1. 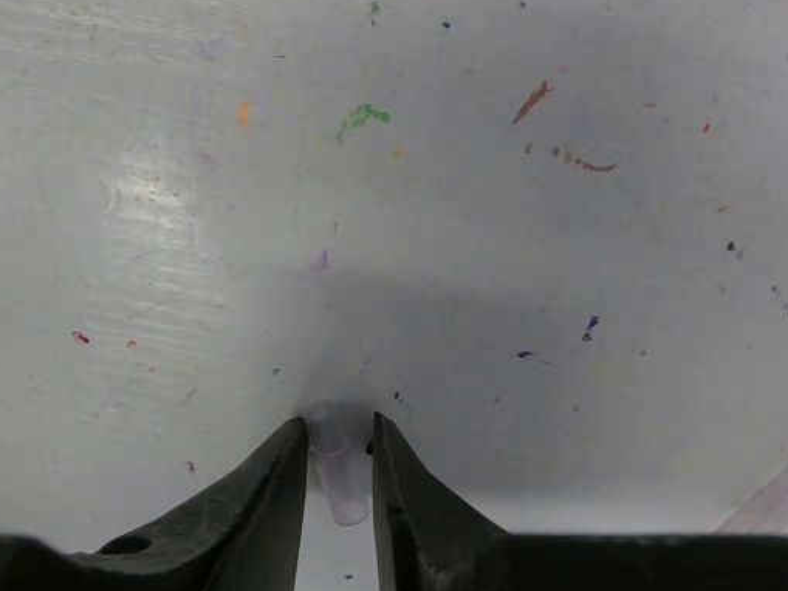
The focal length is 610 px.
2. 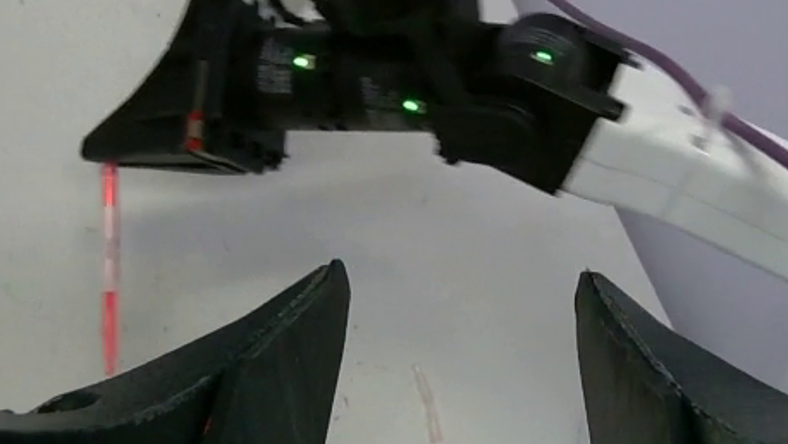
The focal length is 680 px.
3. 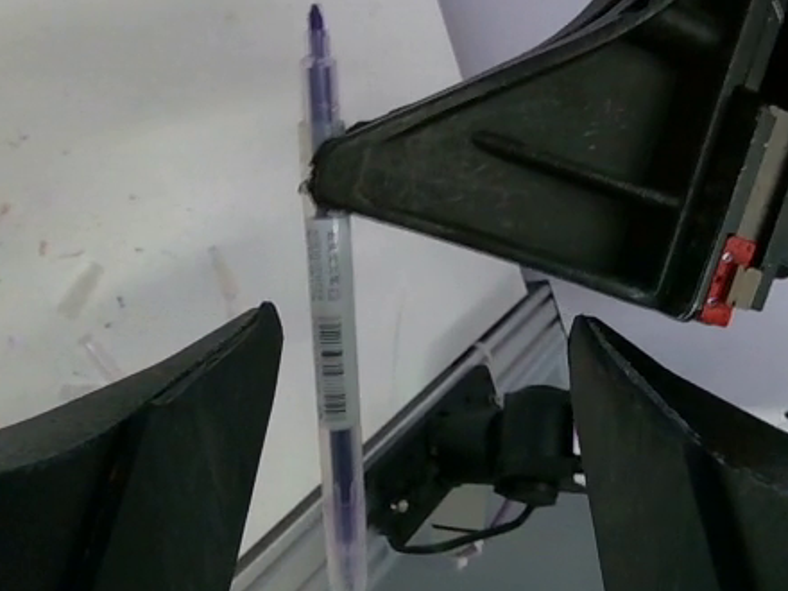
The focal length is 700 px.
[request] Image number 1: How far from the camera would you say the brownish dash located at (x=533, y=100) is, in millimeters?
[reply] 115mm
